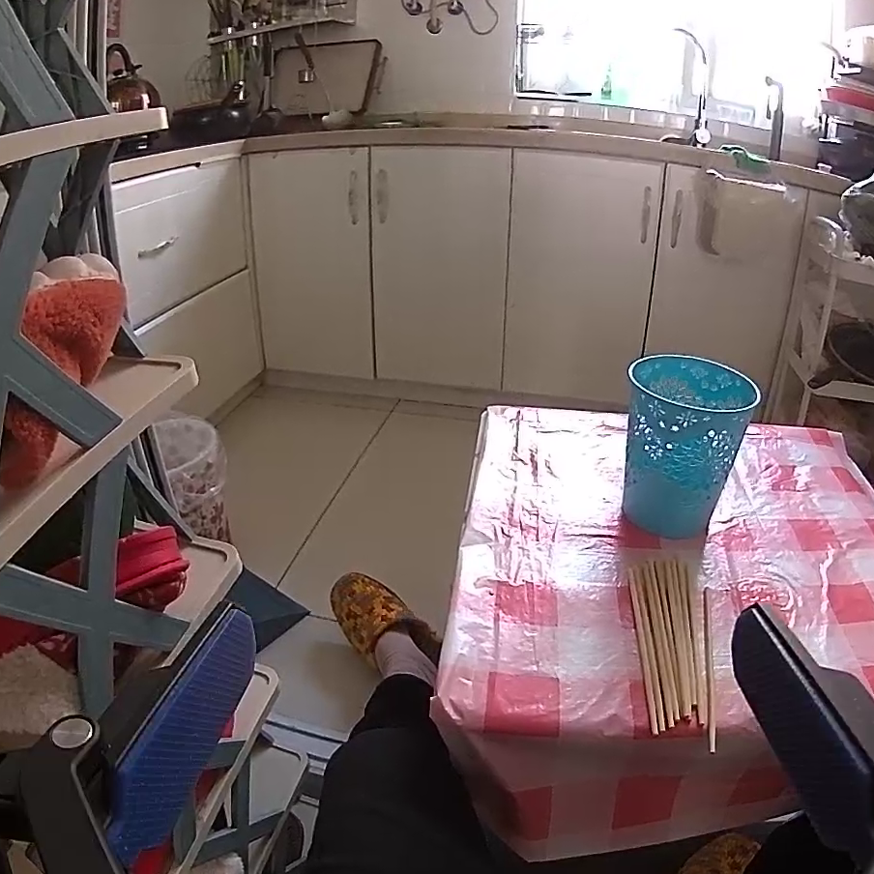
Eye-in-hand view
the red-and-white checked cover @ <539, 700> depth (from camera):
419 mm.
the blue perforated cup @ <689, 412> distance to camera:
521 mm.
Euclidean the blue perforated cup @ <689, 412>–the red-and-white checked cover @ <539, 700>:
283 mm.
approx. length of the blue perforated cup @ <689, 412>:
196 mm.
